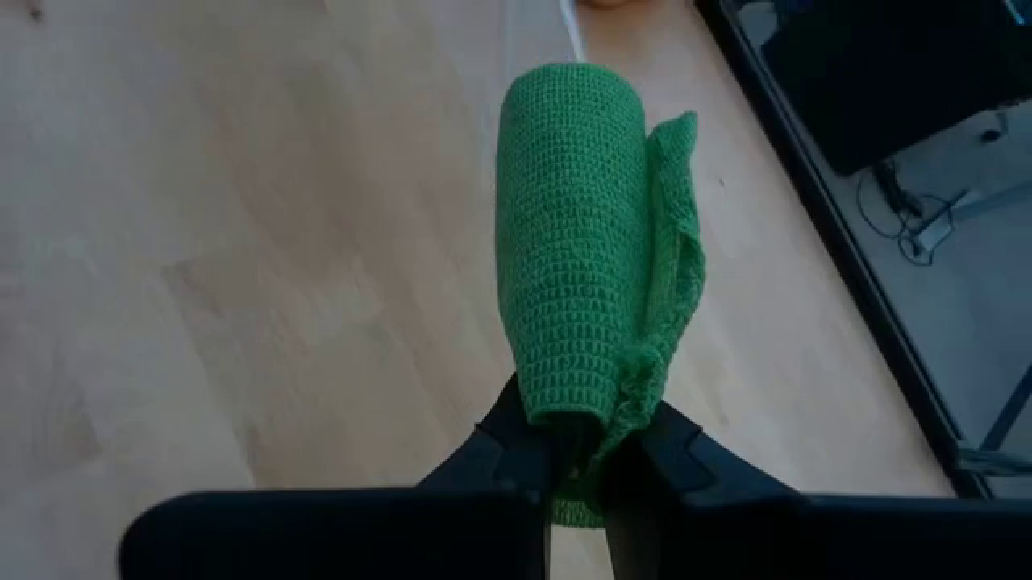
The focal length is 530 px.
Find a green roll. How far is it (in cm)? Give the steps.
Pixel: (600, 260)
Edge pixels: (499, 295), (699, 295)
Apparent size = 699 - 499 = 200 px
True size: about 3.7 cm
Distance = focal length * true size / apparent size = 530 * 3.7 / 200 = 9.8 cm
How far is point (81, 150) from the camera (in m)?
0.234
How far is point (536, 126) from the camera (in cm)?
11.4
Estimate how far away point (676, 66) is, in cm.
44.9
